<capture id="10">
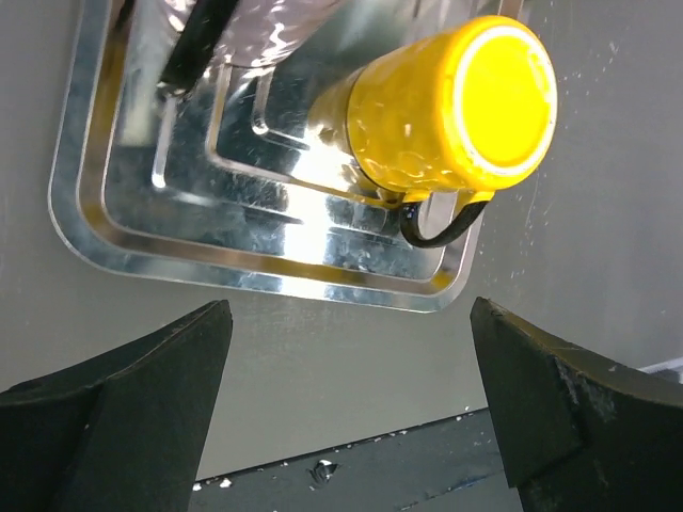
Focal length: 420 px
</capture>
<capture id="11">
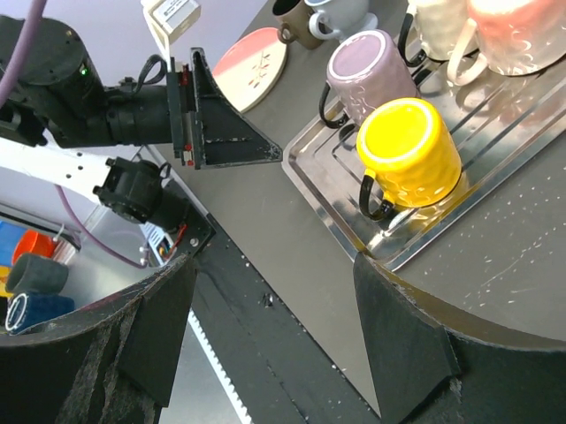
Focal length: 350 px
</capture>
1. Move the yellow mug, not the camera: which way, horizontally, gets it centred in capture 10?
left
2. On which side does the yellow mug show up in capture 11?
right
